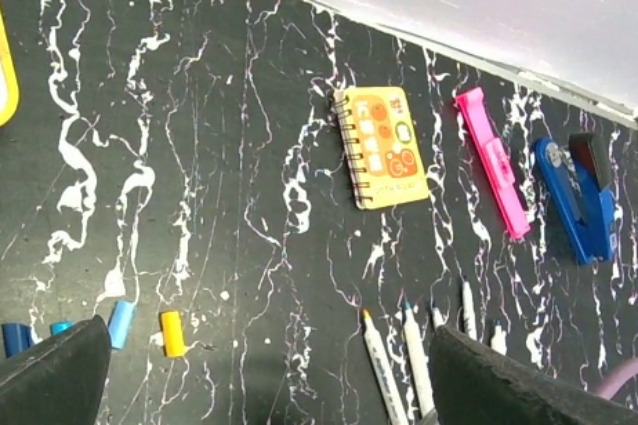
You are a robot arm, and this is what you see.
Picture the gripper moving 8 inches forward the way it points: would its fingertips end up short of the spiral notebook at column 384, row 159? Answer in JSON. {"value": true}
Name the horizontal direction in the image that the spiral notebook should be moved to align with the gripper. Answer in JSON. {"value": "left"}
